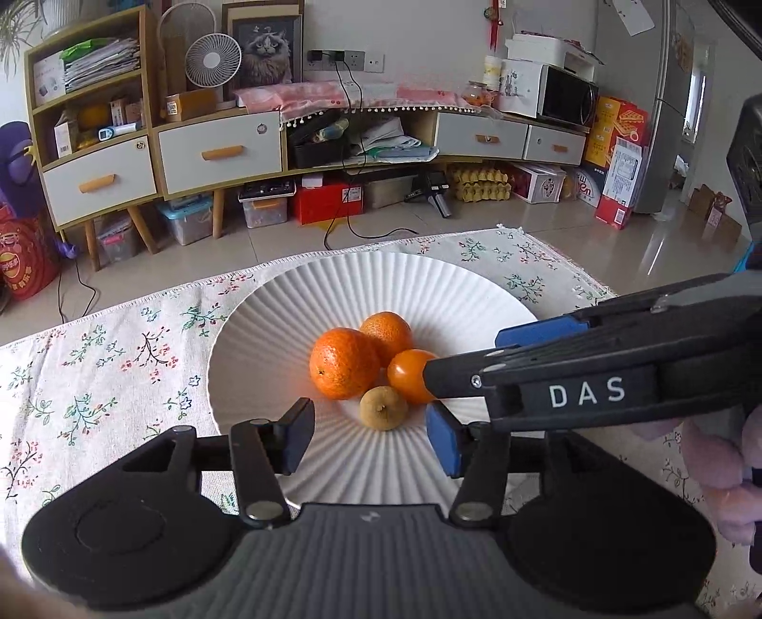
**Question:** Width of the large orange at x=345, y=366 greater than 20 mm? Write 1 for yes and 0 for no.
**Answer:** 1

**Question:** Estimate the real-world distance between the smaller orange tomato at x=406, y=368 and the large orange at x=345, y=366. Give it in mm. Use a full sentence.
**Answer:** A string stretched from the smaller orange tomato at x=406, y=368 to the large orange at x=345, y=366 would measure 35 mm.

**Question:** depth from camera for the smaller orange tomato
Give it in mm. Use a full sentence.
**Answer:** In camera coordinates, the smaller orange tomato has a depth of 200 mm.

